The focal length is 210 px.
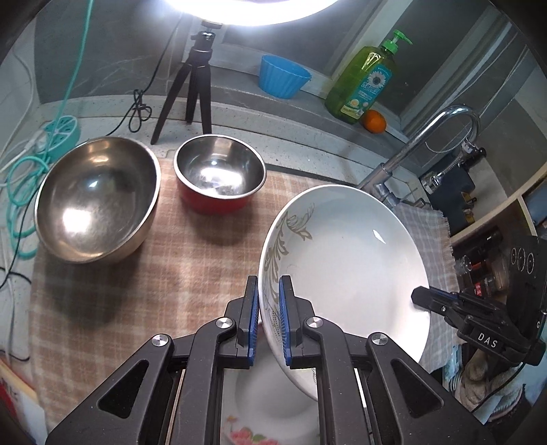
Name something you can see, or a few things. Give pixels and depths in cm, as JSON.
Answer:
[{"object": "large steel bowl", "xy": [96, 199], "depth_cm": 17.3}, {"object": "orange", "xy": [374, 122], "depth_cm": 45.7}, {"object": "blue cup", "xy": [284, 80], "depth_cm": 33.6}, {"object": "black tripod", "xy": [191, 86], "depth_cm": 26.4}, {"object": "green soap bottle", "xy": [366, 82], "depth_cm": 34.0}, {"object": "checked cloth", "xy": [113, 291], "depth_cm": 17.0}]

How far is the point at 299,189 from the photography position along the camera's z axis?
0.35 metres

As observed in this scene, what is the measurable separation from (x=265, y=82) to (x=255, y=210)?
28.1cm

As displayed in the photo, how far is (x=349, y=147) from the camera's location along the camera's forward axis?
0.49m

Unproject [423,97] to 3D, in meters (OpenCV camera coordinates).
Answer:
(0.543, -0.461, 0.489)

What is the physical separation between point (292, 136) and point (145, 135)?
0.32m

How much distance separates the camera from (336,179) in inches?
18.07

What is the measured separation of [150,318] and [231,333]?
15.5 cm

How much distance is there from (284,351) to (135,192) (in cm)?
20.6

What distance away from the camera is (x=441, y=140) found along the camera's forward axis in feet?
1.63

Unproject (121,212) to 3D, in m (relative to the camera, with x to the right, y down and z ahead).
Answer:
(-0.158, -0.017, 0.184)

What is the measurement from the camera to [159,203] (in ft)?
0.78

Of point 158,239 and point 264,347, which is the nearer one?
point 264,347

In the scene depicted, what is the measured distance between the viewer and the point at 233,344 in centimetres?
7.1

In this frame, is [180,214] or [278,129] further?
[278,129]

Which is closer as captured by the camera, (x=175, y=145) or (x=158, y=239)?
(x=158, y=239)

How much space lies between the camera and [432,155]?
0.54m

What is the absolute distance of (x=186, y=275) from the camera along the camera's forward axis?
0.21m
